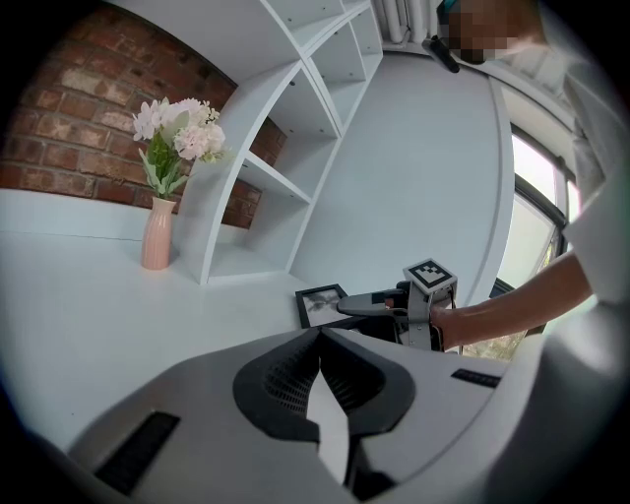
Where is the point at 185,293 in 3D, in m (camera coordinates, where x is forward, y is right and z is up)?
(0.201, -0.226, -0.069)

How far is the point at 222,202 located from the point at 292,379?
0.880ft

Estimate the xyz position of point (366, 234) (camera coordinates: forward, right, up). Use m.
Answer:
(0.716, 0.243, 0.094)

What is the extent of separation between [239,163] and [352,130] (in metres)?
0.88

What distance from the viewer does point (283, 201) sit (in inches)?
19.74

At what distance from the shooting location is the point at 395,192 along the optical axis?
2.171ft

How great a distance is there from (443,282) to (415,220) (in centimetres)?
55.7

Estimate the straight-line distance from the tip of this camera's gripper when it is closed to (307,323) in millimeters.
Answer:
177

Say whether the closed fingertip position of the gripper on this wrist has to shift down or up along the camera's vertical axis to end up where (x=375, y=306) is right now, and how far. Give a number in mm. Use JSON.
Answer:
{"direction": "down", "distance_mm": 29}

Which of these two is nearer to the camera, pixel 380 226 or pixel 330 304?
pixel 330 304

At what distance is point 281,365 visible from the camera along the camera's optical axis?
0.208ft

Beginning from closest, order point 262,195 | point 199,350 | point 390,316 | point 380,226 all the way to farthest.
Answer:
point 199,350 → point 390,316 → point 262,195 → point 380,226

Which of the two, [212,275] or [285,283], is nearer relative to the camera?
[212,275]

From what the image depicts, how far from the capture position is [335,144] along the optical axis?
1.411 feet

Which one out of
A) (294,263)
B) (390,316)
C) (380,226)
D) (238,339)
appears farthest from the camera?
(294,263)

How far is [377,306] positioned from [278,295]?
0.23 metres

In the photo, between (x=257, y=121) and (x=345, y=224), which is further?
(x=345, y=224)

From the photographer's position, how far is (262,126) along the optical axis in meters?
0.48

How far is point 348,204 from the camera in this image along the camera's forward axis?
755 mm

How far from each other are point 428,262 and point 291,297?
309mm

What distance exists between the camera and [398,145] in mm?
649

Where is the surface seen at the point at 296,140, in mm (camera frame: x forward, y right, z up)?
(492, -81, 439)

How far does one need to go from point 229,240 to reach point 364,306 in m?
0.50

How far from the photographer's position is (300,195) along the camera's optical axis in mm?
402

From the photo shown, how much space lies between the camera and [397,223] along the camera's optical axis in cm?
65.8

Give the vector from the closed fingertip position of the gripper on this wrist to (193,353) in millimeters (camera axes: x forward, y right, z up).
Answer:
(14, -153, -64)

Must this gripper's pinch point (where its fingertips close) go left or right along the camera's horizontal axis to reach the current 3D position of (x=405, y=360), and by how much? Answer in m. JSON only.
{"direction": "right", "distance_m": 0.034}
